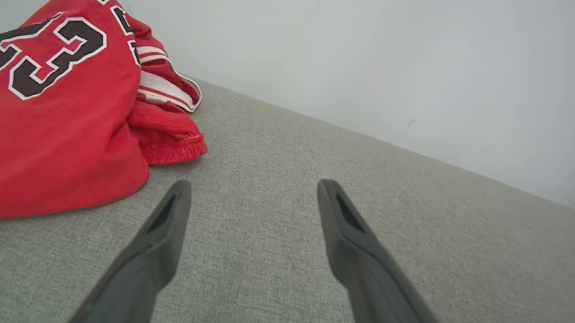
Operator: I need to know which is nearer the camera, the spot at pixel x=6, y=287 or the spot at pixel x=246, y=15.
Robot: The spot at pixel x=6, y=287.
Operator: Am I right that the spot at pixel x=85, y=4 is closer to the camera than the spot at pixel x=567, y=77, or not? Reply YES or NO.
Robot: YES.
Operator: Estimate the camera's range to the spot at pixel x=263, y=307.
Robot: 18.9 cm.
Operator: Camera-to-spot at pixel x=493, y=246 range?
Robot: 32.9 cm.
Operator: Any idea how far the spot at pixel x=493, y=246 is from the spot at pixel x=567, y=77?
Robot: 46.0 cm.
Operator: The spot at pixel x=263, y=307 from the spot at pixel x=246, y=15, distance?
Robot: 47.9 cm.
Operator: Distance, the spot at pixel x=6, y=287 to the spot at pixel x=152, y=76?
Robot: 19.8 cm.
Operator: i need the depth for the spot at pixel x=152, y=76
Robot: 27.9 cm.
